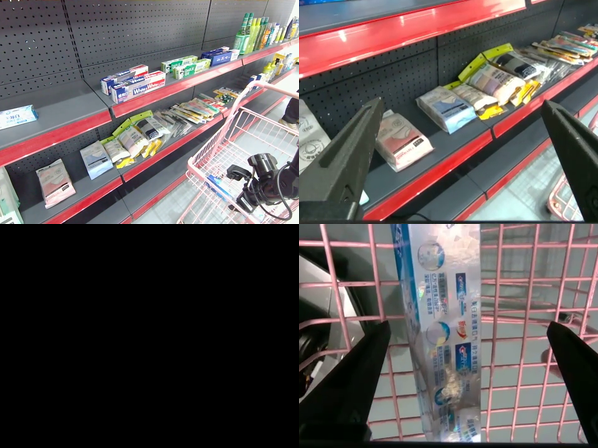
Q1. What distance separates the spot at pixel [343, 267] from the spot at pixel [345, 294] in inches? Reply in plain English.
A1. Straight-line distance, the spot at pixel [343, 267] to the spot at pixel [345, 294]: 9.6 inches.

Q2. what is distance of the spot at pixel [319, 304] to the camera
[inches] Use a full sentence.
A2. The spot at pixel [319, 304] is at a depth of 20.5 inches.

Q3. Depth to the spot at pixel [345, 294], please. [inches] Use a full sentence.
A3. The picture puts the spot at pixel [345, 294] at a depth of 20.4 inches.

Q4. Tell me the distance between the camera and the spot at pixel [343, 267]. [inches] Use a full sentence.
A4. The spot at pixel [343, 267] lies at roughly 27.6 inches from the camera.

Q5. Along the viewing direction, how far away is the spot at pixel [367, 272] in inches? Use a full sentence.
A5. Looking through the camera, the spot at pixel [367, 272] is about 28.7 inches away.

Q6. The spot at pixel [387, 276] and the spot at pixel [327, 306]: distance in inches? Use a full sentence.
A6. The spot at pixel [387, 276] and the spot at pixel [327, 306] are 10.6 inches apart.

